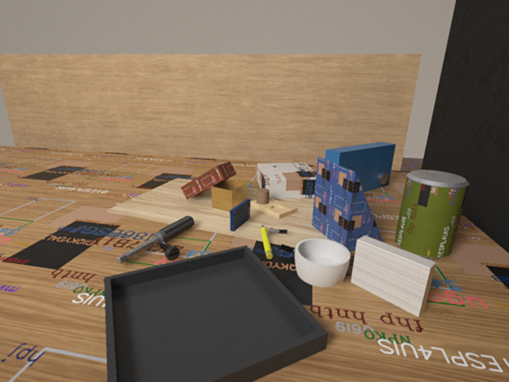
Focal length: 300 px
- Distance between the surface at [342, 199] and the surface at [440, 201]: 12.0 centimeters
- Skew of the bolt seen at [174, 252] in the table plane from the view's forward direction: 41 deg
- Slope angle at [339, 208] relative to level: 90 deg
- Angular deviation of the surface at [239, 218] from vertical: 0 deg
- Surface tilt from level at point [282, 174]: 0 deg
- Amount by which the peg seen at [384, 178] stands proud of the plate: 1.1 centimeters
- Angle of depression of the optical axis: 19 deg
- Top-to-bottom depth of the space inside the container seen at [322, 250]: 2.5 centimeters
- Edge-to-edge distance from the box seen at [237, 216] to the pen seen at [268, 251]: 3.1 centimeters
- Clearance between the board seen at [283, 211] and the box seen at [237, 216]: 3.9 centimeters
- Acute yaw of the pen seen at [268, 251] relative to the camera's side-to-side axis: 86 deg
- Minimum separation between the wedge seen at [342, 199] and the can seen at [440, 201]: 1.6 centimeters
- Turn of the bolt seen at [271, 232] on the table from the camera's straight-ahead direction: 90 deg
